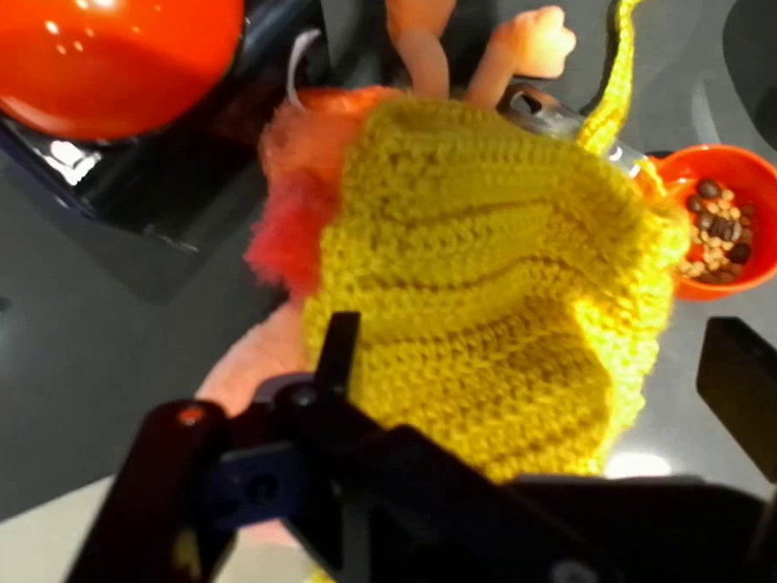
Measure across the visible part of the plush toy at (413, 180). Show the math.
Actual size ≈ 17.4 cm
Edge pixels: (260, 143), (687, 247)
Size in pixels = √((687 − 260)² + (247 − 143)²) = 439 px
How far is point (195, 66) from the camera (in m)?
0.198
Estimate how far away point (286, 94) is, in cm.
25.6
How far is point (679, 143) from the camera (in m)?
0.301
